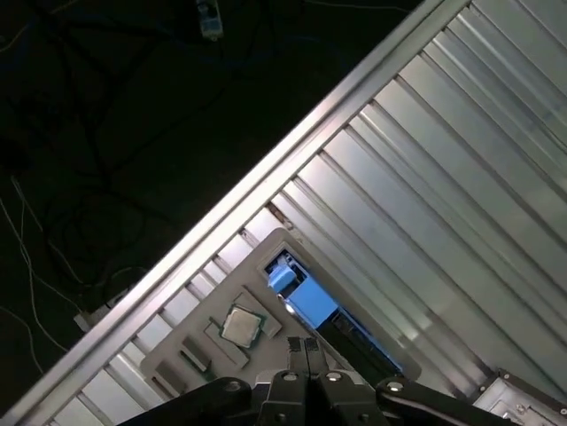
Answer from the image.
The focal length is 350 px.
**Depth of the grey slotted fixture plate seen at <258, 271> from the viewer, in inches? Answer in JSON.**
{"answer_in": 14.3}

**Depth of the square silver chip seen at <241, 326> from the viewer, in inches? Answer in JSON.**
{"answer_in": 13.7}

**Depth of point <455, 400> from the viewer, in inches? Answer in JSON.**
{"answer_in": 3.9}

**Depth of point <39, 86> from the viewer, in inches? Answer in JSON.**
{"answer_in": 46.5}

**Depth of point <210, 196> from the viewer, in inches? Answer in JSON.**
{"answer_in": 47.1}

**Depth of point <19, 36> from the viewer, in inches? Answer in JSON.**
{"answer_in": 46.8}

